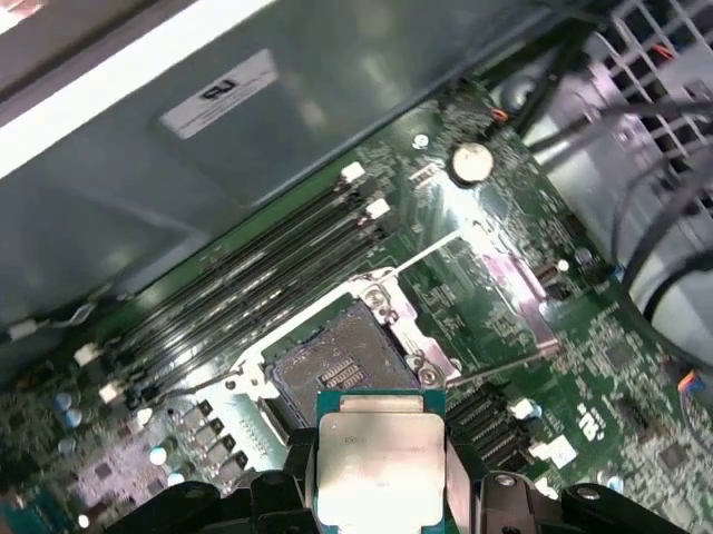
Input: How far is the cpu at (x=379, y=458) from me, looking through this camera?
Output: 5.9 inches.
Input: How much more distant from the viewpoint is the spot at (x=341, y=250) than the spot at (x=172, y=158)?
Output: 3.7 inches.
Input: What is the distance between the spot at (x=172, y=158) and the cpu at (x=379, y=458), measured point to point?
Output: 4.5 inches.
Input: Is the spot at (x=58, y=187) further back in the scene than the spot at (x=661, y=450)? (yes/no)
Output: No.
